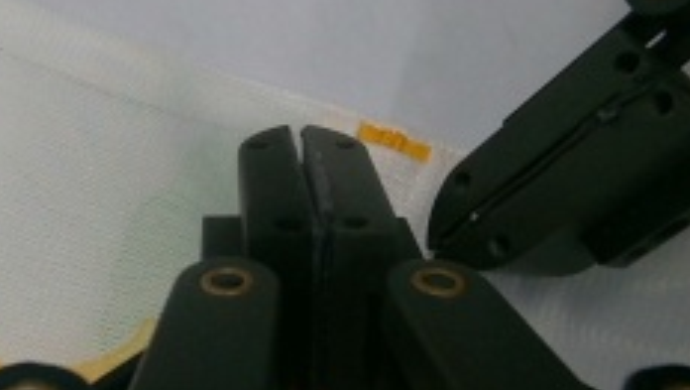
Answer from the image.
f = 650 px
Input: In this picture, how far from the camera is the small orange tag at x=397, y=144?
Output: Approx. 119 millimetres
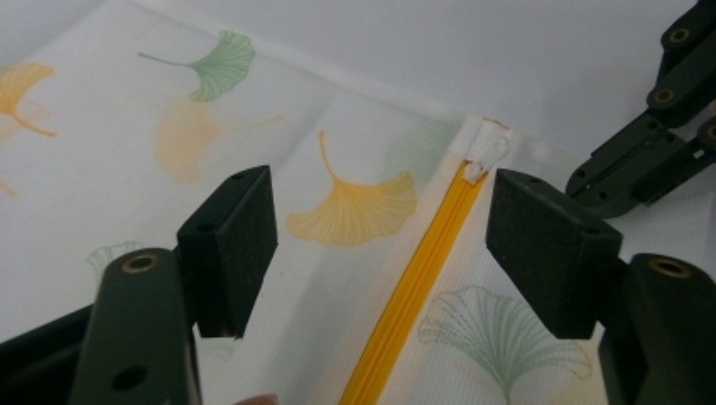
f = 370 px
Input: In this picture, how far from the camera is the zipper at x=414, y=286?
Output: Approx. 134 millimetres
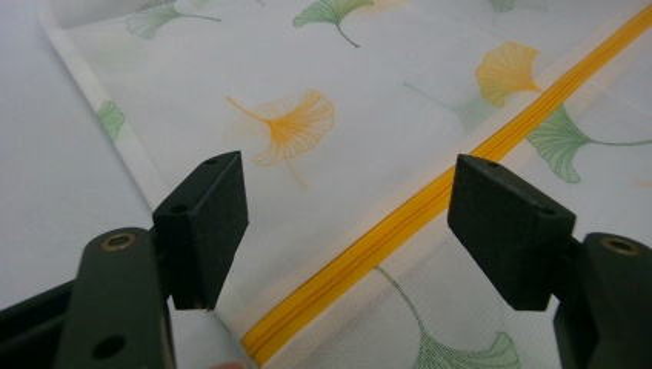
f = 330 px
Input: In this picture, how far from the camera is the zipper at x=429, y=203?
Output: Approx. 144 millimetres
